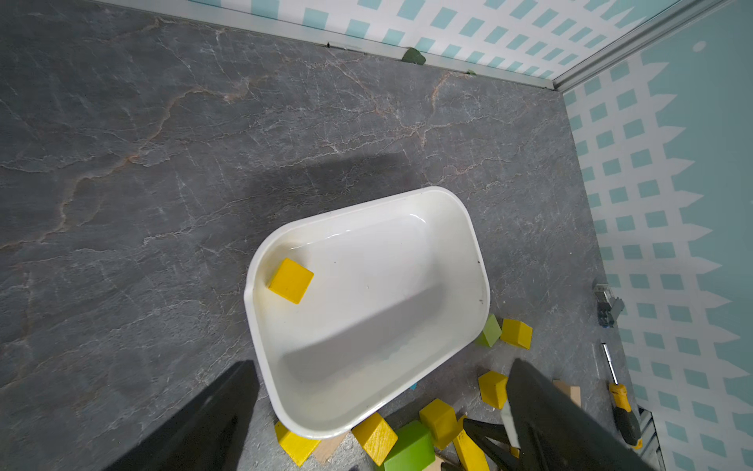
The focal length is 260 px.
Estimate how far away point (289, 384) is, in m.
0.242
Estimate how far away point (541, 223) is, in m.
0.492
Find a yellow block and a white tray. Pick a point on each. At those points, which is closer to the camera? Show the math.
Yellow block: pixel (291, 280), depth ≈ 23.7 cm
White tray: pixel (393, 306), depth ≈ 31.3 cm
Depths: 23.7 < 31.3
Closer to the camera: yellow block
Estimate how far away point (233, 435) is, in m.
0.083
